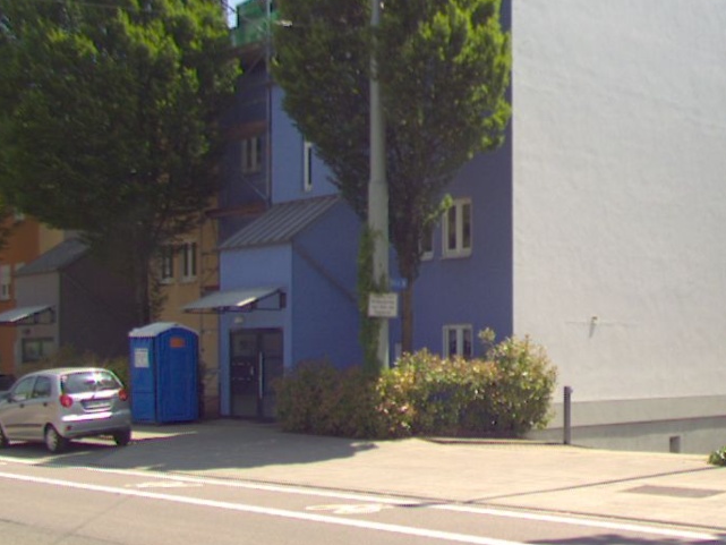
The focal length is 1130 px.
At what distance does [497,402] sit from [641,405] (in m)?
5.59

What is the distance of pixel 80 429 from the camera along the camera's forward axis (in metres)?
21.6

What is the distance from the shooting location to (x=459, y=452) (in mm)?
19453

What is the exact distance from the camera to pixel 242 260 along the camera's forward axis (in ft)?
87.9

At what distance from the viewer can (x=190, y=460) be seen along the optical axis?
775 inches

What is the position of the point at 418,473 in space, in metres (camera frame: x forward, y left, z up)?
(16.35, -0.83, -2.83)

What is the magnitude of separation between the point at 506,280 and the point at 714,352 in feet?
25.3

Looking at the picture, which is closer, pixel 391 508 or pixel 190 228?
pixel 391 508

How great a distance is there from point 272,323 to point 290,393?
136 inches

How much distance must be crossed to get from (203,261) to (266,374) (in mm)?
6036

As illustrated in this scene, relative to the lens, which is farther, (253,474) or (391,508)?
(253,474)

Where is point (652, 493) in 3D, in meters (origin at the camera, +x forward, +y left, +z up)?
(12.85, -3.40, -2.52)

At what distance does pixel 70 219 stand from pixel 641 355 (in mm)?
14057

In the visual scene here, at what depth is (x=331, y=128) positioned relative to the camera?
22653 mm

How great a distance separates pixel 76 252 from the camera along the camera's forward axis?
35.6m

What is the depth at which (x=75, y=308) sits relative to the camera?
34.4 metres

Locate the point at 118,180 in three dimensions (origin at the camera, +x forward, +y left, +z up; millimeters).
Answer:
(28133, 5645, 2075)

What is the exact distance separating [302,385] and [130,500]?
9.26 meters

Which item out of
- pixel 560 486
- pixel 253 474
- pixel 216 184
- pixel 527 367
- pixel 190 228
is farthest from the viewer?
pixel 190 228

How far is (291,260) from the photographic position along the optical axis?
83.4ft

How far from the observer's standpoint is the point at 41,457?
71.6 feet

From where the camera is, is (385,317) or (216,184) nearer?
(385,317)

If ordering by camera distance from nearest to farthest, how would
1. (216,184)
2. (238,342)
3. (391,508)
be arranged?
(391,508) < (238,342) < (216,184)
